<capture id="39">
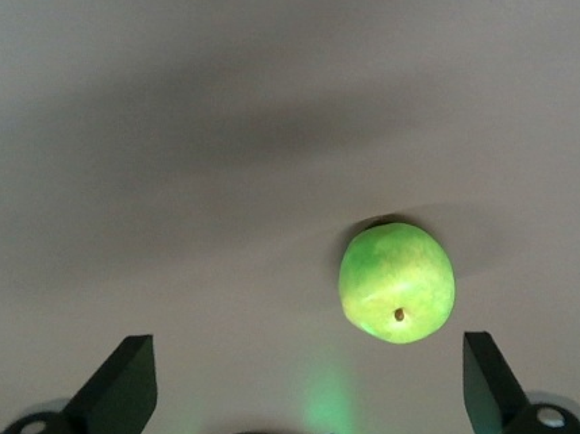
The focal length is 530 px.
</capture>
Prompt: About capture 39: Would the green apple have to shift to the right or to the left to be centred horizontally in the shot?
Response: left

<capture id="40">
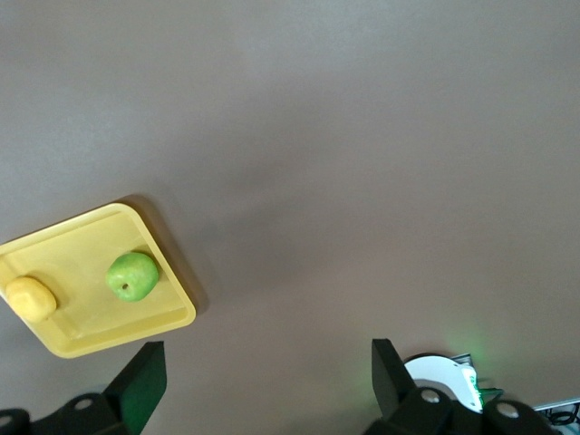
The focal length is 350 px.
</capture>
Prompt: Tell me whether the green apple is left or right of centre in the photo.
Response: left

